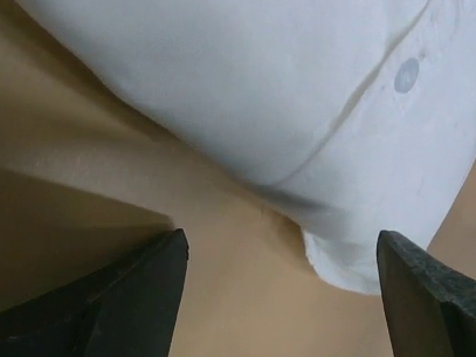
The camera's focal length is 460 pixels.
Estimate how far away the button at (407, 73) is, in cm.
15.3
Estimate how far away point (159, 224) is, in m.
0.144
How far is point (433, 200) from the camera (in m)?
0.223
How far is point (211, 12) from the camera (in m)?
0.087
